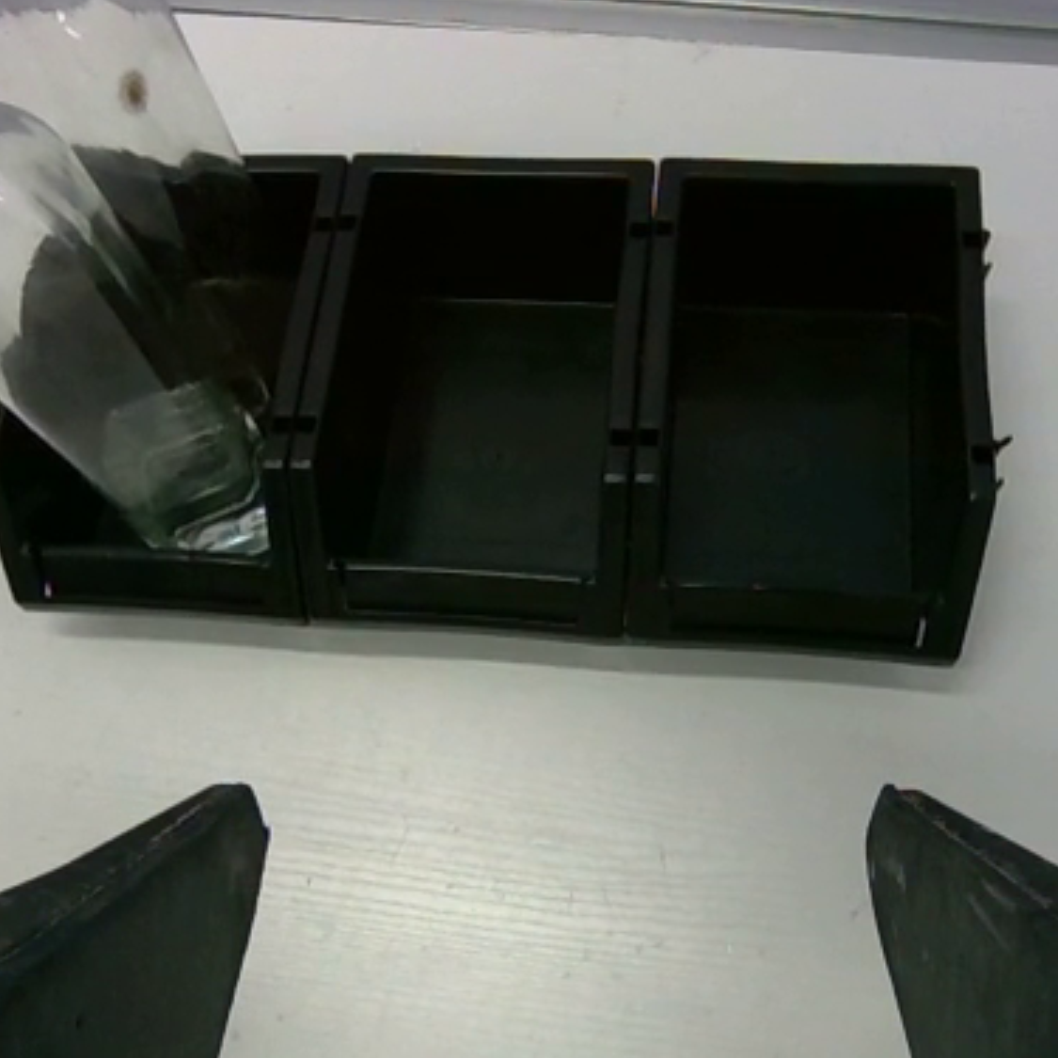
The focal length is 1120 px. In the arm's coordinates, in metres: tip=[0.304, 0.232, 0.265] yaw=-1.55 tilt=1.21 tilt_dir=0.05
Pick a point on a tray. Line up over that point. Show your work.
Tray: at (794, 610)
Going straight down, the gripper lands at: (631, 971)
Offset right in the image ≈ 0.062 m
Offset up in the image ≈ 0.122 m
Image right, in the arm's axes = (cos(yaw), sin(yaw)) = (cos(-1.55), sin(-1.55)) = (0.021, -1.000)
Image up, in the arm's axes = (-sin(yaw), cos(yaw)) = (1.000, 0.021)
Move = offset right * image right + offset up * image up = 0.062 * (0.021, -1.000) + 0.122 * (1.000, 0.021) = (0.123, -0.059) m
Target = tip + move = (0.304, 0.232) + (0.123, -0.059) = (0.427, 0.173) m
Distance to move = sqrt(0.123^2 + (-0.059)^2) = 0.136 m
Lined up already (within 0.02 m)? 0.136 >= 0.02, so no
